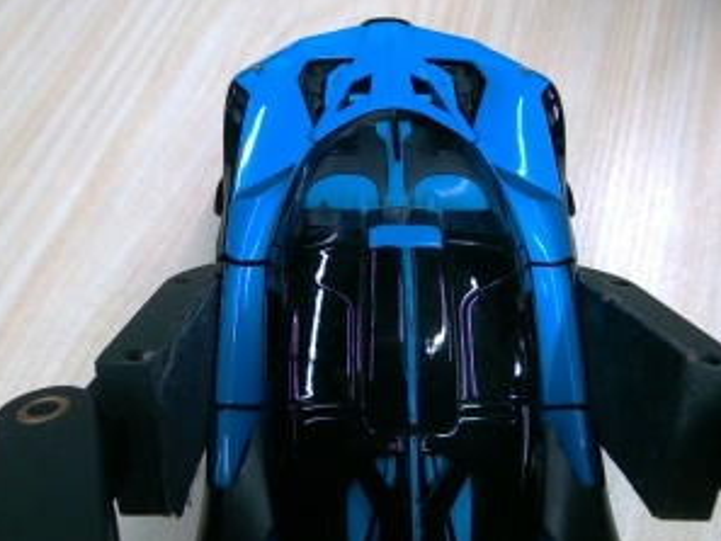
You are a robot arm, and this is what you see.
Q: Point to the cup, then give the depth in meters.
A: I can't find the cup in this picture.
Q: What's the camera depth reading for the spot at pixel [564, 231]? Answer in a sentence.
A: The camera sees the spot at pixel [564, 231] at a depth of 0.085m.
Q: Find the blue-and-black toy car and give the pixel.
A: [396, 275]
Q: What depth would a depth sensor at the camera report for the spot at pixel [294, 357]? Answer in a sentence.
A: In this image, the depth of the spot at pixel [294, 357] is roughly 0.079m.
